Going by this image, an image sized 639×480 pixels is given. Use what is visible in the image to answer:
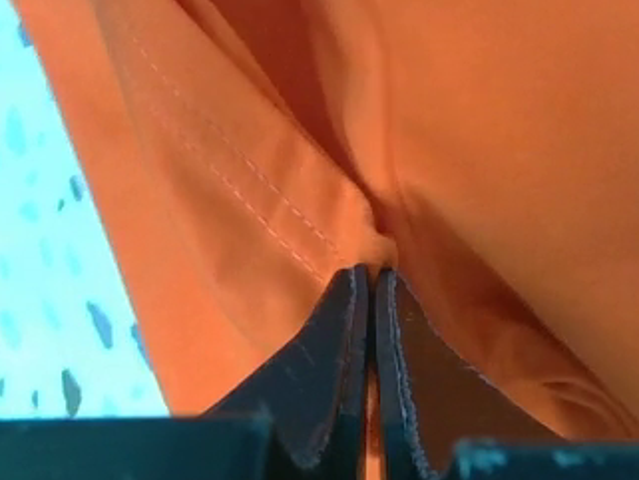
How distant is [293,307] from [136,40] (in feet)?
0.235

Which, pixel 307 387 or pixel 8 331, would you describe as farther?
pixel 8 331

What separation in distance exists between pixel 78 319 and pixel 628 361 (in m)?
0.207

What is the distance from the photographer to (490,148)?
0.494 ft

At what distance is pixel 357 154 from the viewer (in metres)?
0.166

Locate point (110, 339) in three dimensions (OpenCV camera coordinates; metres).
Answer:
(-0.071, 0.034, 0.277)

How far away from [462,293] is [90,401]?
0.587 feet

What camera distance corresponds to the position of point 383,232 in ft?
0.542

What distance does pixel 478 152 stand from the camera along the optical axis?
0.499ft

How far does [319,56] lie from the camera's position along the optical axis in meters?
0.172

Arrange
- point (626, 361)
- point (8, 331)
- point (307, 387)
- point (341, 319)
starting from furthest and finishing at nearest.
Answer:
point (8, 331)
point (626, 361)
point (341, 319)
point (307, 387)

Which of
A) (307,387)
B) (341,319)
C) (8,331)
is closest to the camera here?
(307,387)

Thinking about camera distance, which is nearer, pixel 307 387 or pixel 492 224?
pixel 307 387

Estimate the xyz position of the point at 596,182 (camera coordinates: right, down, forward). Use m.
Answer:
(0.050, -0.010, 0.139)

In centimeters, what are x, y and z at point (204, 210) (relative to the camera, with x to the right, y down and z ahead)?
(-2.6, -0.7, 17.9)

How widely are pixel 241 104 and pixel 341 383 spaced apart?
95 mm

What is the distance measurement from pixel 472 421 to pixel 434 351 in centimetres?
2.3

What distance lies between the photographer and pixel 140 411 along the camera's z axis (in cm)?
27.2

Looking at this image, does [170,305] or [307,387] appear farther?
[170,305]

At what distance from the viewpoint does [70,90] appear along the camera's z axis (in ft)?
0.853

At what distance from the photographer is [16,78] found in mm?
295

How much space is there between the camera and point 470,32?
15.1 centimetres
